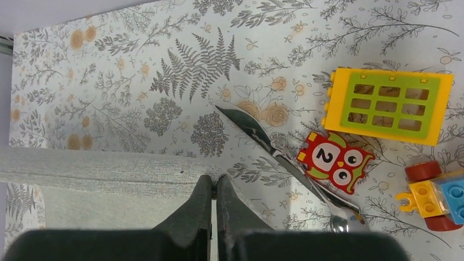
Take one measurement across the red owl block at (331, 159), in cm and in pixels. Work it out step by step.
True span ~ 6.3 cm
Edges: (307, 146), (362, 176)
Span in the image = sqrt((362 - 307)**2 + (176 - 146)**2) = 63 px
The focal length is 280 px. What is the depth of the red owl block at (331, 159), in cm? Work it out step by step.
Depth = focal length * true span / span in the image = 280 * 6.3 / 63 = 28.0 cm
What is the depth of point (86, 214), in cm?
48.3
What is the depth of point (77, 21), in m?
0.526
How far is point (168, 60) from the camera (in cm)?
42.2
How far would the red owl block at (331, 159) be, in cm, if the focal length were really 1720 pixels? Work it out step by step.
Depth = focal length * true span / span in the image = 1720 * 6.3 / 63 = 172.0 cm
